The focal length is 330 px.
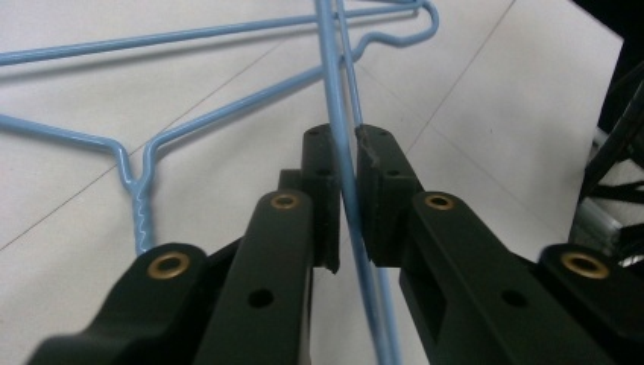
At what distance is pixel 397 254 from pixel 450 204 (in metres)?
0.021

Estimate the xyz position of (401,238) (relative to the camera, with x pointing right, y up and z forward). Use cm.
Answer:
(2.1, -1.5, 8.9)

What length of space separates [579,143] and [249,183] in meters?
0.234

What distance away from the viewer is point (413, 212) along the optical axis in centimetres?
7.8

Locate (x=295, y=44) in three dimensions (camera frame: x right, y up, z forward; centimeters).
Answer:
(-1.5, 7.7, 18.5)

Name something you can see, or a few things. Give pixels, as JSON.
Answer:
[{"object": "hanger", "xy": [334, 84]}]

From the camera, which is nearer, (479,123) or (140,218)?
(140,218)

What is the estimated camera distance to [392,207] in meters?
0.086

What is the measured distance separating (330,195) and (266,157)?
72 millimetres

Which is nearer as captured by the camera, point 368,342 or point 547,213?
point 368,342

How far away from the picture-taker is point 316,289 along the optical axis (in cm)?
13.7

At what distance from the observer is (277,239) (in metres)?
0.067

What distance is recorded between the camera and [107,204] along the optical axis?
0.124 m

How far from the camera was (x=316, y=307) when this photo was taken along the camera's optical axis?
5.26 inches

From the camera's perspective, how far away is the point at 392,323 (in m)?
0.140

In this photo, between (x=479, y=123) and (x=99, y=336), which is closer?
(x=99, y=336)

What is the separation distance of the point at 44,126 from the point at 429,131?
0.182 m

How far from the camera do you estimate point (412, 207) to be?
7.9cm
